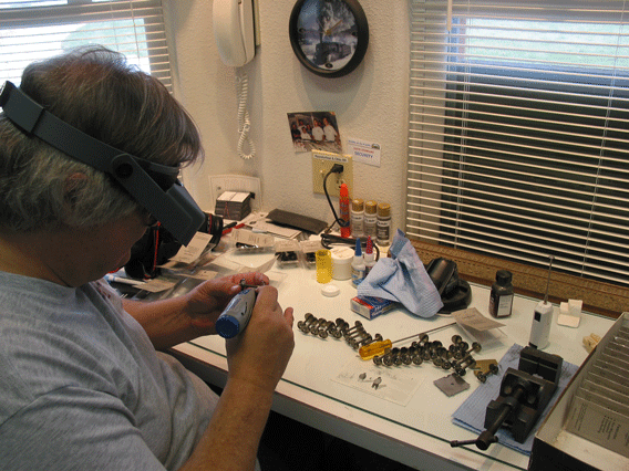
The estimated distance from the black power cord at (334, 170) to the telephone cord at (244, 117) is 0.3m.
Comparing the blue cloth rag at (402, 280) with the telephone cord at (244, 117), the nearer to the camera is the blue cloth rag.
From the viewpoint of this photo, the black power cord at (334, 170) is 2.0m away.
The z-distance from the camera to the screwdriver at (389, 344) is 1.5m.
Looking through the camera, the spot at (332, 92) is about 1.9m away.
